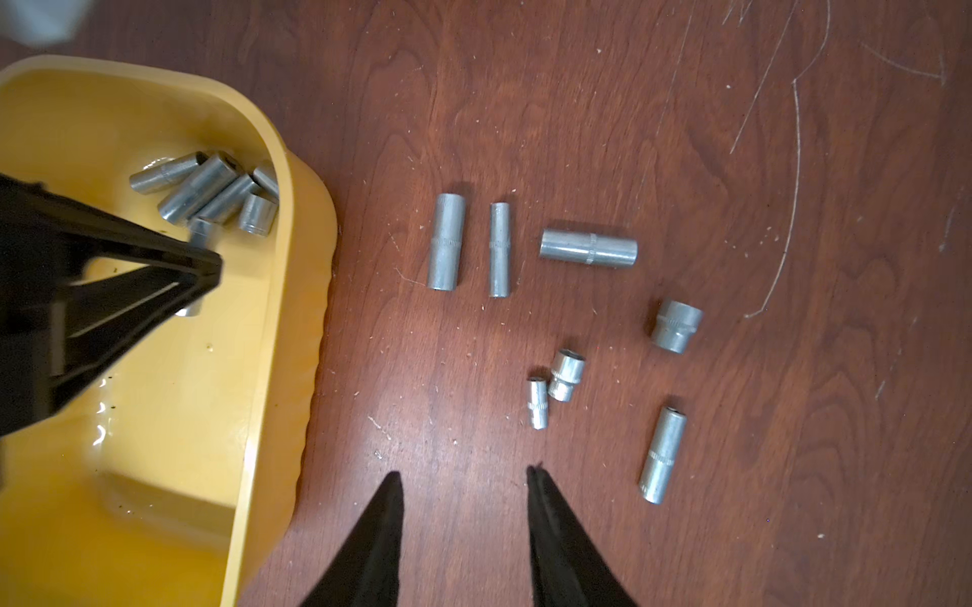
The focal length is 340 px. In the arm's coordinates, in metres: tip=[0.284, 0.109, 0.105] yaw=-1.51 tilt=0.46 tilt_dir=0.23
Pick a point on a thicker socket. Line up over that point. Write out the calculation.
Thicker socket: pixel (450, 203)
Going straight down, the gripper lands at: (489, 395)
Offset right in the picture ~ -0.020 m
Offset up in the picture ~ 0.097 m
Picture right, in the arm's axes = (cos(yaw), sin(yaw)) = (cos(-1.51), sin(-1.51)) = (0.061, -0.998)
Picture up, in the arm's axes = (-sin(yaw), cos(yaw)) = (0.998, 0.061)
Move = offset right * picture right + offset up * picture up = -0.020 * (0.061, -0.998) + 0.097 * (0.998, 0.061) = (0.096, 0.026) m
Target = tip + move = (0.284, 0.109) + (0.096, 0.026) = (0.380, 0.135) m
Length of the move = sqrt(0.096**2 + 0.026**2) = 0.099 m
Lined up already (within 0.02 m)? 0.099 >= 0.02, so no
